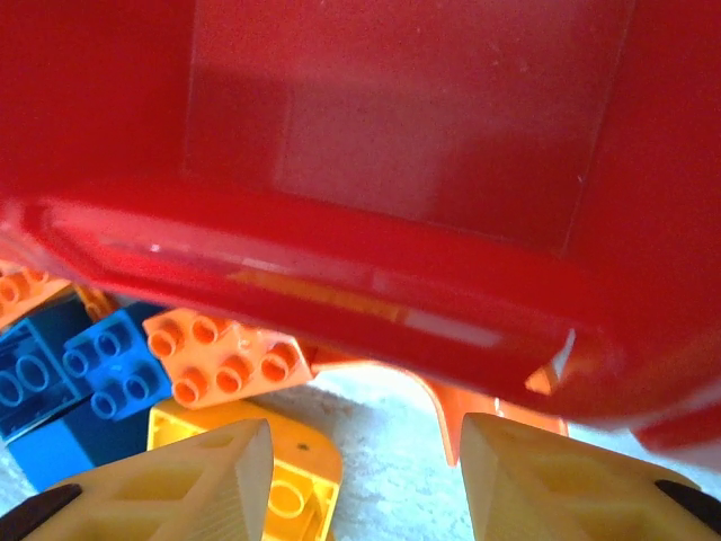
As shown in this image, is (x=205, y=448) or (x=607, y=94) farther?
(x=607, y=94)

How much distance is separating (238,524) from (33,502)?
0.096ft

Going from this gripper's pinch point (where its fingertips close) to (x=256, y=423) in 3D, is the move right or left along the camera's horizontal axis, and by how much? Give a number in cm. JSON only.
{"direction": "left", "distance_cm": 2.2}

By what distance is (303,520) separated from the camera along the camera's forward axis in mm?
136

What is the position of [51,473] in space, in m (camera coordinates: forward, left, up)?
(0.145, 0.103, -0.067)

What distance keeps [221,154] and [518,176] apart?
85 mm

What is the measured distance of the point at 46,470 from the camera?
145mm

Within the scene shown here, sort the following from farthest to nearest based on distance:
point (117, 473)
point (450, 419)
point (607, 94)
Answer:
point (450, 419), point (607, 94), point (117, 473)

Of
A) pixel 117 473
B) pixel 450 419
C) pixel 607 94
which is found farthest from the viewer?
pixel 450 419

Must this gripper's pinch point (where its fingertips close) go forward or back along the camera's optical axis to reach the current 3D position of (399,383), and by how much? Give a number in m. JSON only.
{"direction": "forward", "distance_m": 0.043}

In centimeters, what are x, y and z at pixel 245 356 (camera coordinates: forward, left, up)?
(12.6, 3.3, -2.5)

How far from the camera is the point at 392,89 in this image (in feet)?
0.37

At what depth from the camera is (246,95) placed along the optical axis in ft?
0.41

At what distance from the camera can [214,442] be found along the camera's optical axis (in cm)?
7.9

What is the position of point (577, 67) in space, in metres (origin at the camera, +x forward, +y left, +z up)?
(0.102, -0.050, 0.048)

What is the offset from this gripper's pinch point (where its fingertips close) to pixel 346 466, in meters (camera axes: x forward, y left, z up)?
(0.058, 0.006, -0.032)

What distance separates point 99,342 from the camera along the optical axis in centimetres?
13.6

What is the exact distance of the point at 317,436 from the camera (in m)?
0.14

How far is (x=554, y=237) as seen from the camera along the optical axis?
113 millimetres

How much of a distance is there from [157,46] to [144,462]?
0.339ft

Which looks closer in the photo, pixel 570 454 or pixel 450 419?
pixel 570 454

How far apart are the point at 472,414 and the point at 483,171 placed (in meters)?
0.06

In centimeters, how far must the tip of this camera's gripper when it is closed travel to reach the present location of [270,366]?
4.2

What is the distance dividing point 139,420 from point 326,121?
120mm

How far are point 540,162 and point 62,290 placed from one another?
0.15 metres

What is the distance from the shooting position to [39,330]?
142 millimetres

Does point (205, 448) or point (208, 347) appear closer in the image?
point (205, 448)
